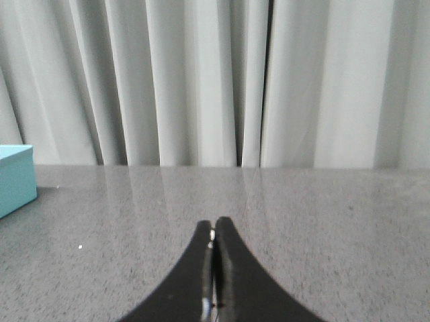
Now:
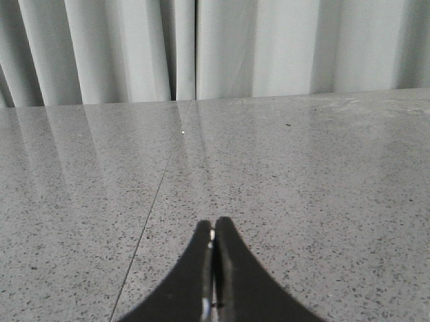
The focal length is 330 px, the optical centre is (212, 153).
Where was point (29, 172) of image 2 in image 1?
[120, 240]
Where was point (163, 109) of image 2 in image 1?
[230, 176]
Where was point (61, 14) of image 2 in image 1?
[149, 89]
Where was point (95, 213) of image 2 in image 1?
hidden
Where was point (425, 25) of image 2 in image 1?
out of view
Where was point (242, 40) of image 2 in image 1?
[306, 116]
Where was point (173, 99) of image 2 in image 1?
[239, 166]
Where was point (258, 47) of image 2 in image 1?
[322, 123]
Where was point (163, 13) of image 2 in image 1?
[235, 91]
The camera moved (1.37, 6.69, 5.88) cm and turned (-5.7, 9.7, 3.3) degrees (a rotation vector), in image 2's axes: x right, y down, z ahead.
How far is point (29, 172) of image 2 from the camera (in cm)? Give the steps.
Same point in image 1: (120, 240)
Lens distortion: small
Corrected for the turn = (120, 240) rotated by (5.7, -9.7, -3.3) degrees = (64, 217)
Disparity in y = 217 - 172 = 45 px
Pixels from centre = 217 - 153 = 64 px
Depth = (focal length · move down - pixels from centre · move ahead) / disparity = (330 · 6.69 - 64 · 5.88) / 45 = (2207.7 - 376.32) / 45 = 1831.38 / 45 = 40.7 cm
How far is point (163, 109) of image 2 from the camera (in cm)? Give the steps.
Same point in image 1: (230, 176)
Lens distortion: small
Corrected for the turn = (230, 176) rotated by (5.7, -9.7, -3.3) degrees = (174, 144)
Disparity in y = 144 - 109 = 35 px
Pixels from centre = 144 - 153 = -9 px
Depth = (focal length · move down - pixels from centre · move ahead) / disparity = (330 · 6.69 - (-9) · 5.88) / 35 = (2207.7 - (-52.92)) / 35 = 2260.62 / 35 = 64.6 cm
